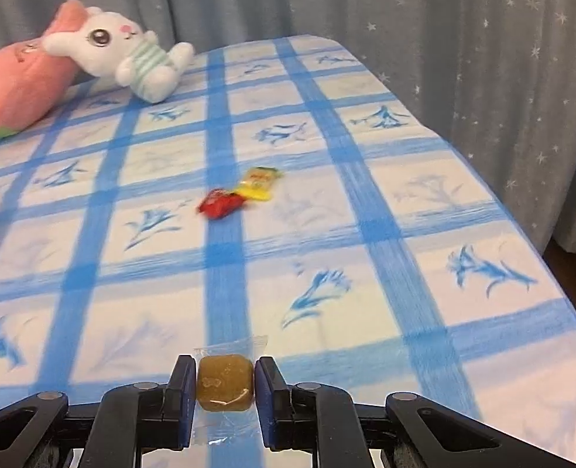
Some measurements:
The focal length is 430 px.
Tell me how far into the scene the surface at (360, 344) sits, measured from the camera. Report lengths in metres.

I'd say 0.250 m.

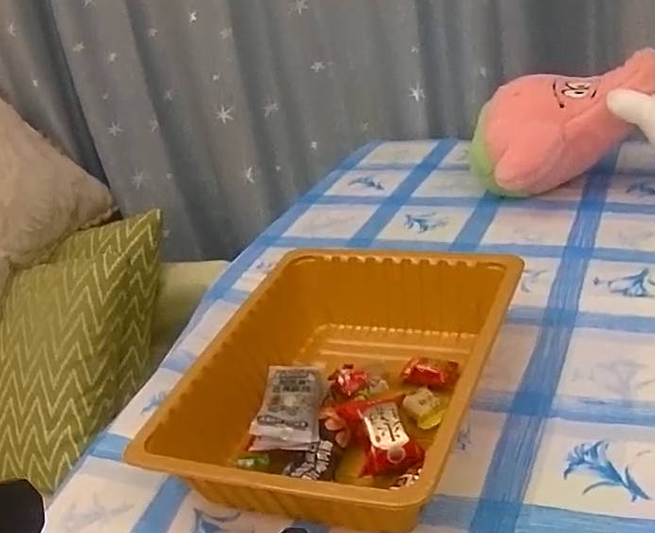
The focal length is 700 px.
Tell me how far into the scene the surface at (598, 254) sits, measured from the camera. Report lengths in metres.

I'd say 0.655 m.

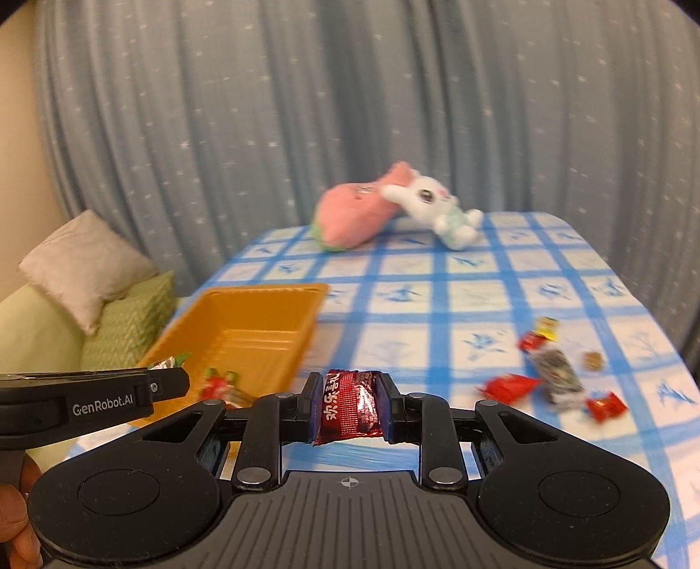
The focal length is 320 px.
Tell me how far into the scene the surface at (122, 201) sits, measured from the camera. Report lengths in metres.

I'd say 1.062 m.

